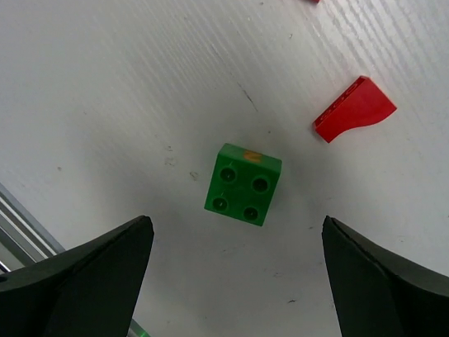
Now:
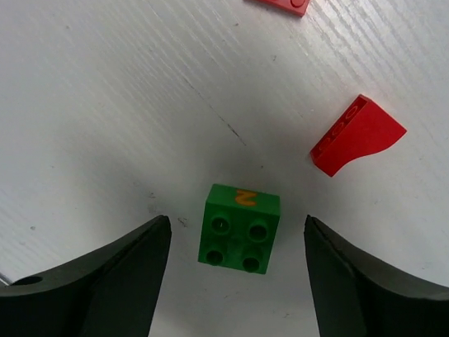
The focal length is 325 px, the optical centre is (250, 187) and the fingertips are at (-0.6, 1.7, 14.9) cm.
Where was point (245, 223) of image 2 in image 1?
[250, 176]
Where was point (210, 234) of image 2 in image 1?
[218, 183]
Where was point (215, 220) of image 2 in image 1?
[223, 171]
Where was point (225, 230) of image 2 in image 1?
[231, 180]
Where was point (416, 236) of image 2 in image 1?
[398, 210]
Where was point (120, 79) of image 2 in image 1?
[155, 41]
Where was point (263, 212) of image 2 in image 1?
[266, 168]
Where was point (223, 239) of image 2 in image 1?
[229, 188]
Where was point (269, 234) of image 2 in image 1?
[269, 188]
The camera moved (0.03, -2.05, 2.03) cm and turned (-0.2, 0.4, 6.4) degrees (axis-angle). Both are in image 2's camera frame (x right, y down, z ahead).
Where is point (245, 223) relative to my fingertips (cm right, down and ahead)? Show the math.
Same point in image 1: (250, 176)
Lens distortion: small
Without the rotation = (250, 176) rotated by (0.2, -0.4, -6.4) degrees = (246, 175)
Shift in y = 175 - 223 = -48 px
Pixels from centre = 175 - 187 = -12 px
Depth = (focal length * move down - pixels from centre * move ahead) / shift = (325 * (-2.05) - (-12) * 2.03) / (-48) = (-666.25 - (-24.36)) / (-48) = -641.89 / (-48) = 13.4 cm
Right of the camera = (x - centre x) * depth / focal length = (245 - 250) * 13.4 / 325 = -0.2 cm
Down from the camera = (y - centre y) * depth / focal length = (223 - 187) * 13.4 / 325 = 1.5 cm
Offset = (right, down, depth) - fingertips = (-0.2, 1.5, 13.4) - (-0.6, 1.7, 14.9) = (0.4, -0.2, -1.5) cm
Between the fingers? maybe
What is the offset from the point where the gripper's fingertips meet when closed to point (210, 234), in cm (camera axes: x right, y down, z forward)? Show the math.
Same point in image 1: (218, 183)
Lens distortion: small
Without the rotation = (218, 183) rotated by (0.2, -0.4, -6.4) degrees = (215, 186)
Shift in y = 186 - 234 = -48 px
Pixels from centre = 186 - 187 = -1 px
Depth = (focal length * move down - pixels from centre * move ahead) / shift = (325 * (-2.05) - (-1) * 2.03) / (-48) = (-666.25 - (-2.03)) / (-48) = -664.22 / (-48) = 13.8 cm
Right of the camera = (x - centre x) * depth / focal length = (210 - 250) * 13.8 / 325 = -1.7 cm
Down from the camera = (y - centre y) * depth / focal length = (234 - 187) * 13.8 / 325 = 2.0 cm
Offset = (right, down, depth) - fingertips = (-1.7, 2.0, 13.8) - (-0.6, 1.7, 14.9) = (-1.1, 0.3, -1.1) cm
Between the fingers? yes
